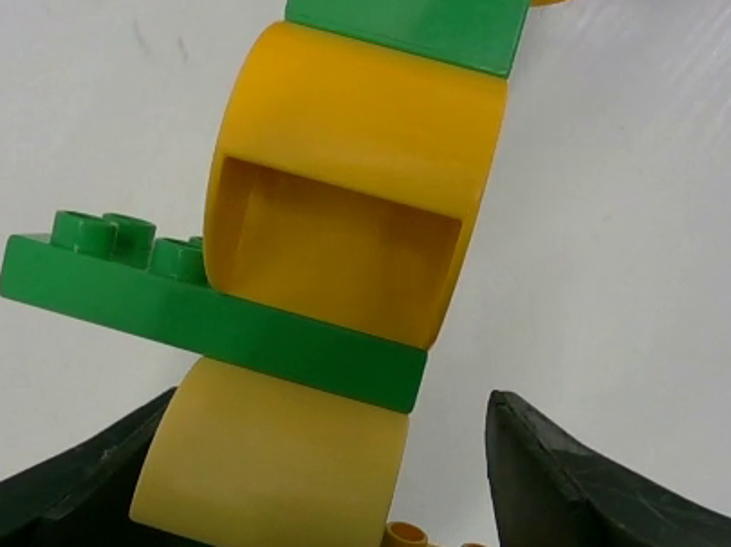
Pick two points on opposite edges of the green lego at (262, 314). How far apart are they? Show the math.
True size: about 6.1 cm
Edge pixels: (10, 240), (424, 362)
Size in the image = sqrt((424 - 10)^2 + (362 - 240)^2) = 432 px
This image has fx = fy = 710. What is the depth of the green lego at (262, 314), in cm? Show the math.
Distance from the camera = focal length * true size / size in the image = 710 * 6.1 / 432 = 10.0 cm
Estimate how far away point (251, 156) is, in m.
0.082
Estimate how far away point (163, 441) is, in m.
0.089
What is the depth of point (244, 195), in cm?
9.2
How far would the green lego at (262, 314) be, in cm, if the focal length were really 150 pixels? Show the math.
Distance from the camera = focal length * true size / size in the image = 150 * 6.1 / 432 = 2.1 cm
